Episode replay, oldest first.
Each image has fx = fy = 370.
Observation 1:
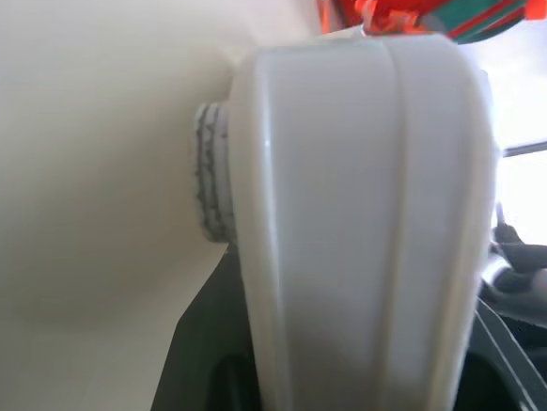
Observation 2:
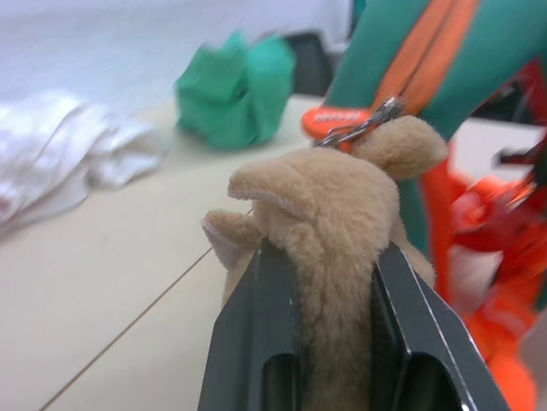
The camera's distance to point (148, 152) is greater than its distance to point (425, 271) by forty-six centimetres.
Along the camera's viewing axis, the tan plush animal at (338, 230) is seven centimetres out.
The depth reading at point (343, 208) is eight centimetres.
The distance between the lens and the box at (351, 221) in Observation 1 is six centimetres.
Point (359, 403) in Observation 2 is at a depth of seven centimetres.
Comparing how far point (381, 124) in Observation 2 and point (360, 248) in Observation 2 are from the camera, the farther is point (381, 124) in Observation 2.
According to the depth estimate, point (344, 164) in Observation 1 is five centimetres from the camera.
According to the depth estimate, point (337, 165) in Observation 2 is eight centimetres from the camera.
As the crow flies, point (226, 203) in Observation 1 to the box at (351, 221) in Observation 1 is two centimetres.
